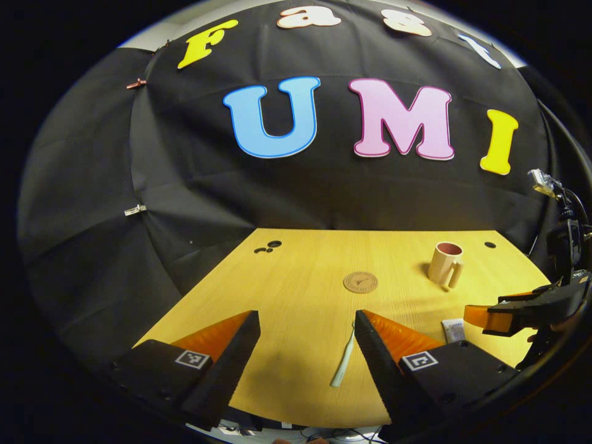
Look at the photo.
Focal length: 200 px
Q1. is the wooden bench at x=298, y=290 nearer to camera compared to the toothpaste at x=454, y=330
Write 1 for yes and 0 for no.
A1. 0

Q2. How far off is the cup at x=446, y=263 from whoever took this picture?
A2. About 360 mm

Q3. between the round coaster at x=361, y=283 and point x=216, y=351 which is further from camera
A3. The round coaster at x=361, y=283

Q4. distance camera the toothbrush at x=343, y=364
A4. About 241 mm

